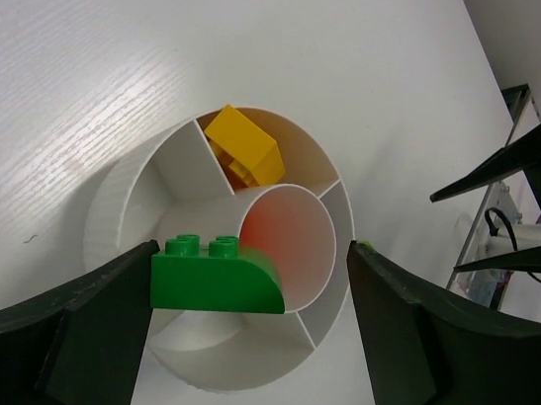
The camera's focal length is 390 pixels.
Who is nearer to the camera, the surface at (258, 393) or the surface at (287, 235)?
the surface at (287, 235)

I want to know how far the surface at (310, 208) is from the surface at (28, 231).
161 mm

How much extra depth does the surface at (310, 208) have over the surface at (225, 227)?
28 mm

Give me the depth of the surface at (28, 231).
220 mm

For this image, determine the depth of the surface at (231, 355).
240 mm

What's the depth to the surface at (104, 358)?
101 mm

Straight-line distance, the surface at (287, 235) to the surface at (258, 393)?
163 mm

